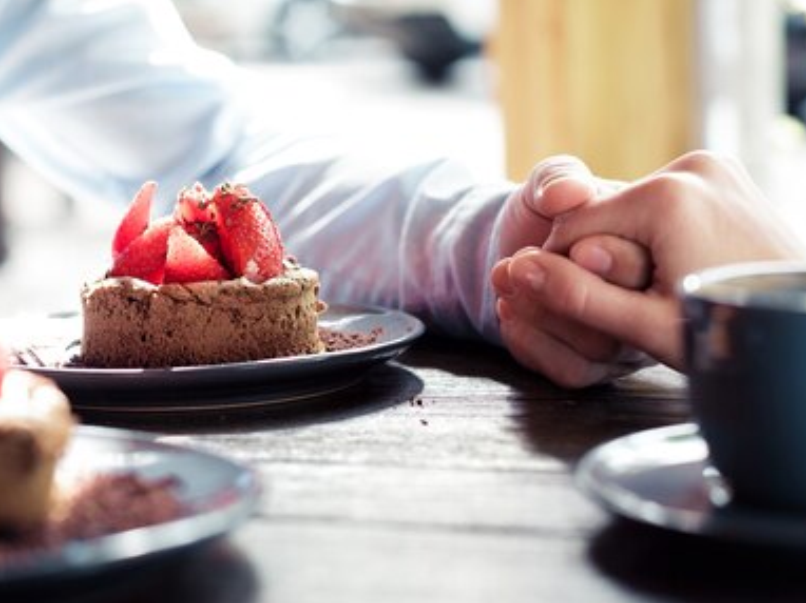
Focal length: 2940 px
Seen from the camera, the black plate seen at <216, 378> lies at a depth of 99.5 centimeters.
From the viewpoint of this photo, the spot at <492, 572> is 79.1 centimeters away.
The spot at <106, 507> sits 79.8 centimeters from the camera.
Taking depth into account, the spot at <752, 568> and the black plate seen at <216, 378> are 25.8 centimeters apart.
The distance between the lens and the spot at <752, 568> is 78.9 centimeters.
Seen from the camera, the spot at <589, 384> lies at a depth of 104.4 centimeters.
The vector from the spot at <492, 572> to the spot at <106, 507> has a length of 10.6 centimeters.
